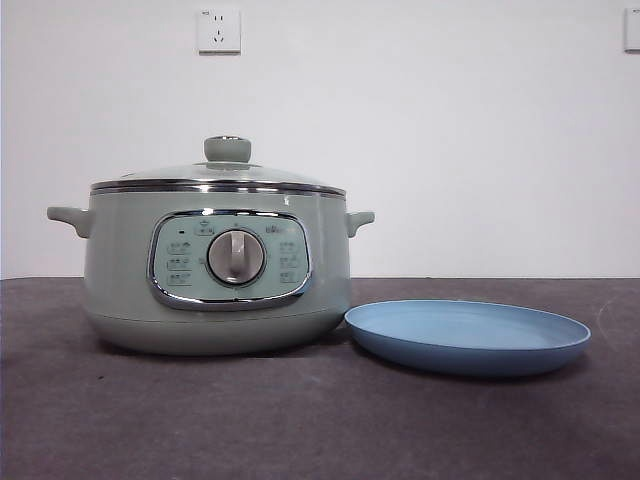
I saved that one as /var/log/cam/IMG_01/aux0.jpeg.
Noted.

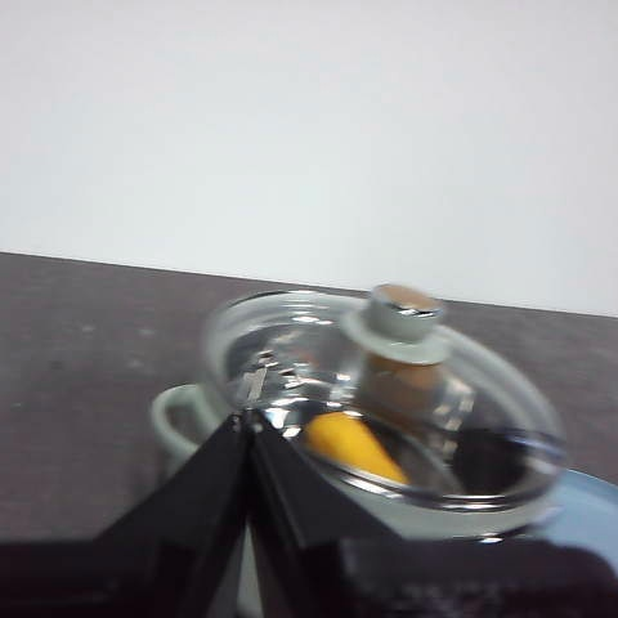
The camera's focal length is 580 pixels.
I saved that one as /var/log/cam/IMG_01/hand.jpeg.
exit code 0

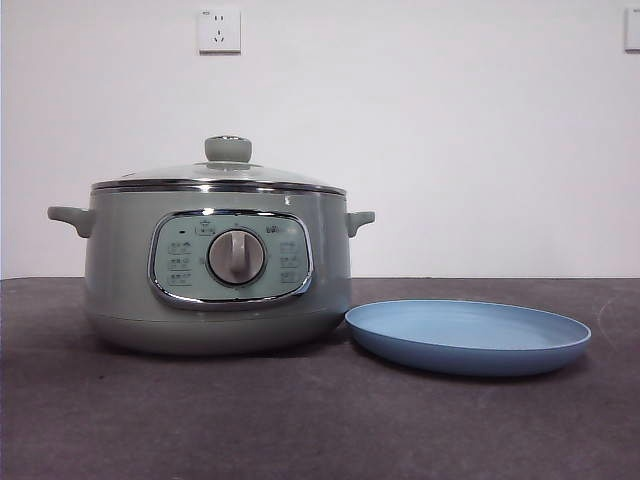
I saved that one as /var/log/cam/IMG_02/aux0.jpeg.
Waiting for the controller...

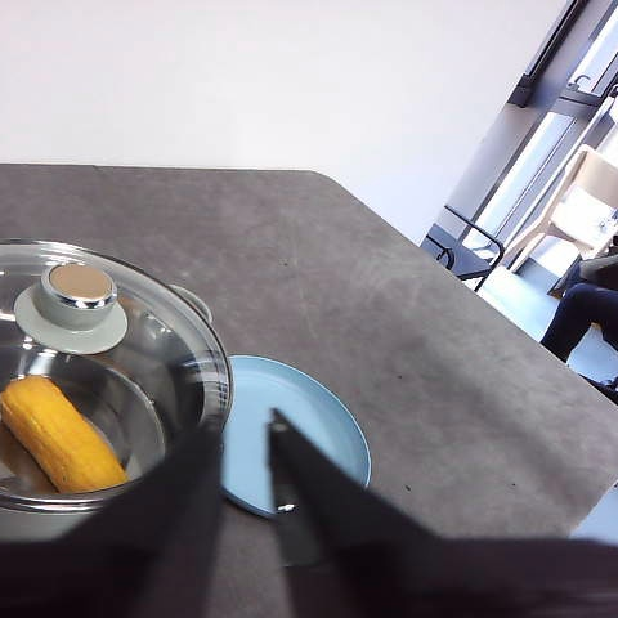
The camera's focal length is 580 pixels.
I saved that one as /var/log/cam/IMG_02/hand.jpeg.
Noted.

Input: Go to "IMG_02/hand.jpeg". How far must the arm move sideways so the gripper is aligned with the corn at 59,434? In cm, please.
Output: 12.7cm to the left
